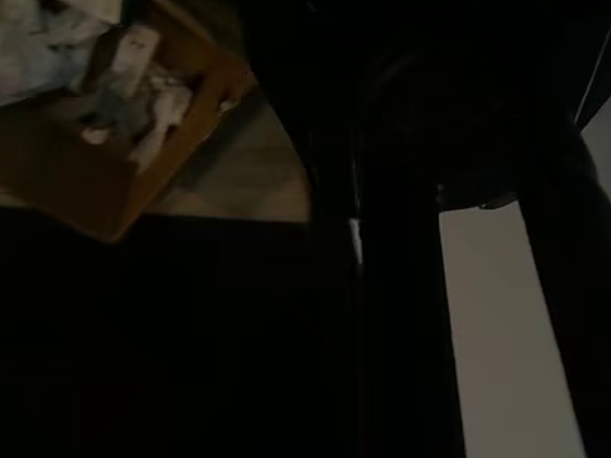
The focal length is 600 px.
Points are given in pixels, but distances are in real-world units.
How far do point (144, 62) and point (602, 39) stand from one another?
2.016 ft

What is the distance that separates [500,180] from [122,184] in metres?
0.673

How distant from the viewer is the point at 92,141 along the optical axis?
2.228 ft

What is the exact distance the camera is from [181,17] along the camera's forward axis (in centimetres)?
52.2

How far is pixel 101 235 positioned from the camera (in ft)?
2.073

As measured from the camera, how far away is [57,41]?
0.580m

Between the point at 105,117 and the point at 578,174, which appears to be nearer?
the point at 578,174

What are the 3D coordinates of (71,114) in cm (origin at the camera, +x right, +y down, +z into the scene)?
(-23.8, -11.6, 65.0)

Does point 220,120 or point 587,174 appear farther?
point 220,120

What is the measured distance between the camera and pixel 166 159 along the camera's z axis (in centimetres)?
64.7

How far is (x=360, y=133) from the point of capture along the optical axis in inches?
2.67

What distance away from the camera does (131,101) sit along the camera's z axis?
2.113 feet

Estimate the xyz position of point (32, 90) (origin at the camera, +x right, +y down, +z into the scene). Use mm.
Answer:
(-250, -126, 590)

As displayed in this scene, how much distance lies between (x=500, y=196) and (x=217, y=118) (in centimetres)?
52.9

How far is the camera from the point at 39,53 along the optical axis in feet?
1.868

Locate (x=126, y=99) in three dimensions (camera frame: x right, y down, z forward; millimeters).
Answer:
(-180, -131, 642)

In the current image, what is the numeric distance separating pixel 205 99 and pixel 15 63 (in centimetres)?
16.6

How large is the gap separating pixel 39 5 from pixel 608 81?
591 millimetres

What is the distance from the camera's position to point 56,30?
57.8 cm

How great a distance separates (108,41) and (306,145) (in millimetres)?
595
